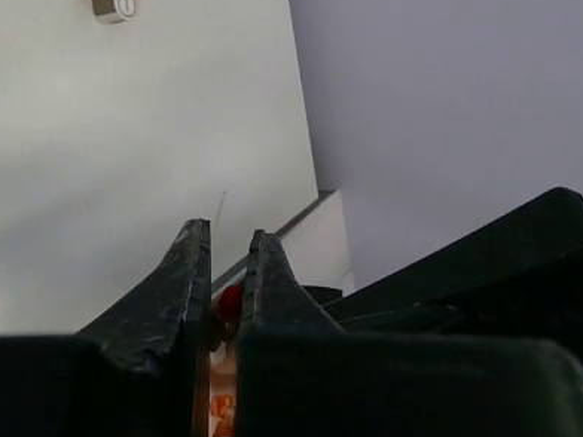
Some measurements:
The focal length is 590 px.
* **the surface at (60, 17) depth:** 43.1 centimeters
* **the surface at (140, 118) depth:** 51.6 centimeters
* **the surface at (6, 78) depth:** 39.5 centimeters
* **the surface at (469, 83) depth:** 73.1 centimeters
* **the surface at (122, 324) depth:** 8.3 centimeters
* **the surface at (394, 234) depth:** 85.8 centimeters
